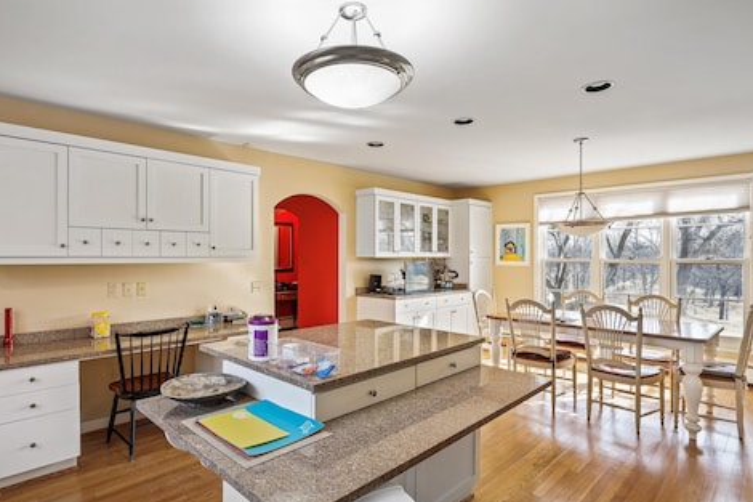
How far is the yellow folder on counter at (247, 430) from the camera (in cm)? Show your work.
Edges: (198, 421), (286, 435)
Real size ≈ 31.8 cm
Size in the image = √((286 - 198)² + (435 - 421)²) = 89 px
Focal length ≈ 450 px
Depth = focal length · real size / size in the image = 450 · 31.8 / 89 = 160.8 cm
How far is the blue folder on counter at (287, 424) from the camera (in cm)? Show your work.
Edges: (244, 452), (322, 423)
Real size ≈ 30.3 cm
Size in the image = √((322 - 244)² + (452 - 423)²) = 83 px
Depth = focal length · real size / size in the image = 450 · 30.3 / 83 = 164.3 cm
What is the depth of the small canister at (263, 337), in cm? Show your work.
Edges: (263, 314), (263, 360)
Real size ≈ 21.0 cm
Size in the image = 360 - 314 = 46 px
Depth = focal length · real size / size in the image = 450 · 21.0 / 46 = 205.4 cm
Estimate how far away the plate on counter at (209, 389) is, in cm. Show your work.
Edges: (160, 387), (246, 387)
Real size ≈ 35.8 cm
Size in the image = 246 - 160 = 86 px
Depth = focal length · real size / size in the image = 450 · 35.8 / 86 = 187.3 cm
